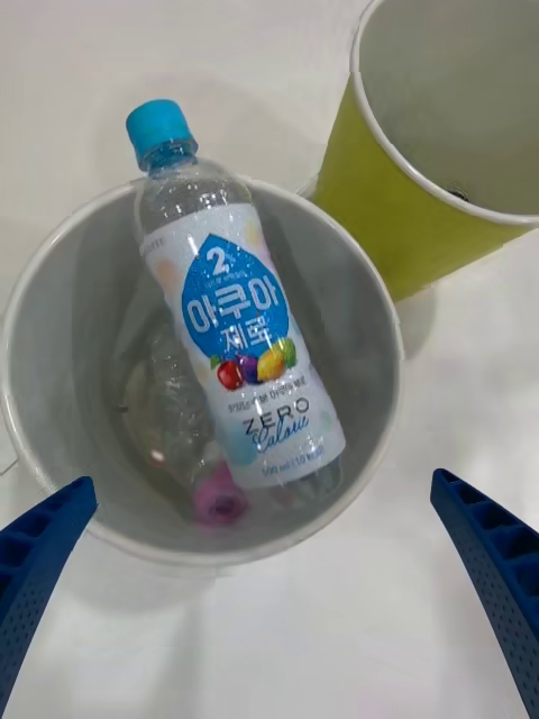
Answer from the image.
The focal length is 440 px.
- Compute the depth of the point at column 231, row 74 in camera coordinates.
- 0.543 m.
- What's the distance from my viewpoint to the point at column 350, row 175?
- 0.340 m.
- At what distance from the camera does the point at column 293, row 702 appear?
- 0.401 m.
- Need depth of the point at column 297, row 424 from the camera.
- 0.229 m.
- Estimate how far from the lens the point at column 60, row 74 is.
- 0.506 m.
- If I'm looking through this camera, how far away is the point at column 38, row 100?
- 0.493 m.
- How far does the camera sit from the point at column 489, row 337?
- 0.516 m.
